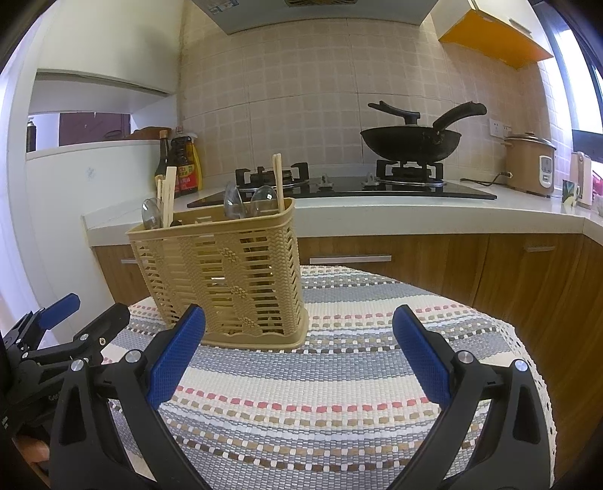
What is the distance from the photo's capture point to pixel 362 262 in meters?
0.394

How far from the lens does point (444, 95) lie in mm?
707

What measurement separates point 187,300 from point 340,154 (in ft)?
2.705

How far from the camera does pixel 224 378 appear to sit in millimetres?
197

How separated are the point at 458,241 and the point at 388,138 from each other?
31.9 centimetres

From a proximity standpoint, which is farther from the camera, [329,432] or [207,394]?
[207,394]

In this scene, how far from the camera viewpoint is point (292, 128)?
855 mm

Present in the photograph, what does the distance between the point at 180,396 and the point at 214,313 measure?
9.8 cm

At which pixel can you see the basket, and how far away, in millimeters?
(226, 271), 200 millimeters

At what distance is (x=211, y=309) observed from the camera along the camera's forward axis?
221 millimetres

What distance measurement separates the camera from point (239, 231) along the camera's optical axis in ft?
0.600

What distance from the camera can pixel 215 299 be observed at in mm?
215

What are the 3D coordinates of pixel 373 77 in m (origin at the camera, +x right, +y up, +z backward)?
(0.297, 0.686, -0.733)

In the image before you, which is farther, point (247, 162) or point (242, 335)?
point (247, 162)

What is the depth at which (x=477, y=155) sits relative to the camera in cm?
77.2

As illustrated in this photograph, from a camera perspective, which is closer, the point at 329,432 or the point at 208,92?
the point at 329,432

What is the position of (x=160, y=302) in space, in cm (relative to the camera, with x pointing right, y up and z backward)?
(-16.9, -7.0, -23.7)

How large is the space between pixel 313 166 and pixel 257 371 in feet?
2.728
